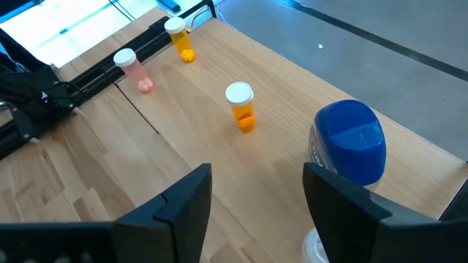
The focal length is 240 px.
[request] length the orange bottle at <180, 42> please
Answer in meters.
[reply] 0.064 m, roughly.
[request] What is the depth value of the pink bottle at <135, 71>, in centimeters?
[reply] 30.5 cm, roughly.
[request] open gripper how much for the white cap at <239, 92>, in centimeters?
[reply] Best guess: 2.7 cm.
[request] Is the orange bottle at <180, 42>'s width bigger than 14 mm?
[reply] Yes.
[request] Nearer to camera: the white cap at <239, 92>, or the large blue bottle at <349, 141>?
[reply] The large blue bottle is the nearer one.
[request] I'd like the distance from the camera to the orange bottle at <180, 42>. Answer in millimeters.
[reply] 325 mm, roughly.
